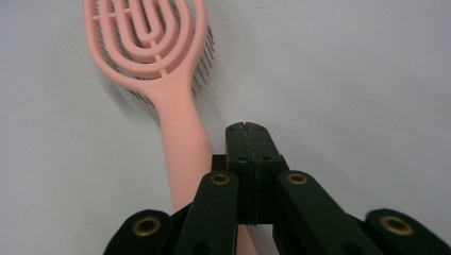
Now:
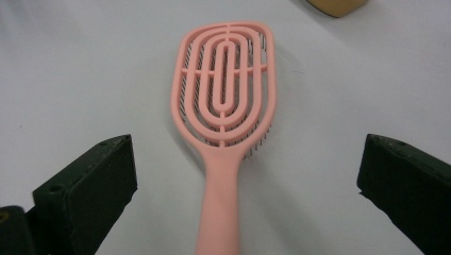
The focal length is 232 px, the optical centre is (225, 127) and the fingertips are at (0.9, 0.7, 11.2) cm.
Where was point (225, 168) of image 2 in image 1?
[175, 93]
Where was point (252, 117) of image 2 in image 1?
[184, 33]
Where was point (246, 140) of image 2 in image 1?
[187, 57]
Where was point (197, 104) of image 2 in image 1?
[122, 46]
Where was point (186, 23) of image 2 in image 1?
out of view
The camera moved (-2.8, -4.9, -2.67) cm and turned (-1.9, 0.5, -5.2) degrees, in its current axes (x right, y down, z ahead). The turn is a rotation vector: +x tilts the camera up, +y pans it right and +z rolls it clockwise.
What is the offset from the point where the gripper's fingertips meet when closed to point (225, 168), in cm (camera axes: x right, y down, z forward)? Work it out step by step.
In image 1: (175, 93)
Lens distortion: small
Corrected for the turn = (175, 93) rotated by (1.9, -0.5, 5.2) degrees = (176, 81)
Shift in y = 81 - 168 = -87 px
Pixels from centre = 81 - 127 = -46 px
Depth = (focal length * move down - pixels from centre * move ahead) / shift = (232 * (-4.9) - (-46) * (-2.67)) / (-87) = (-1136.8 - 122.82) / (-87) = -1259.62 / (-87) = 14.5 cm
Right of the camera = (x - centre x) * depth / focal length = (225 - 225) * 14.5 / 232 = 0.0 cm
Down from the camera = (y - centre y) * depth / focal length = (168 - 127) * 14.5 / 232 = 2.6 cm
From the fingertips = (right, down, depth) - fingertips = (0.0, 2.6, 14.5) - (0.9, 0.7, 11.2) = (-0.9, 1.9, 3.3) cm
Between the fingers? no
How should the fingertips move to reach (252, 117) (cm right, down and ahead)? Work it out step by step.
In image 1: (184, 33)
Lens distortion: small
Corrected for the turn = (184, 33) rotated by (1.9, -0.5, 5.2) degrees = (190, 20)
Shift in y = 20 - 117 = -97 px
Pixels from centre = 20 - 127 = -107 px
Depth = (focal length * move down - pixels from centre * move ahead) / shift = (232 * (-4.9) - (-107) * (-2.67)) / (-97) = (-1136.8 - 285.69) / (-97) = -1422.49 / (-97) = 14.7 cm
Right of the camera = (x - centre x) * depth / focal length = (252 - 225) * 14.7 / 232 = 1.7 cm
Down from the camera = (y - centre y) * depth / focal length = (117 - 127) * 14.7 / 232 = -0.6 cm
From the fingertips = (right, down, depth) - fingertips = (1.7, -0.6, 14.7) - (0.9, 0.7, 11.2) = (0.8, -1.3, 3.5) cm
Between the fingers? no
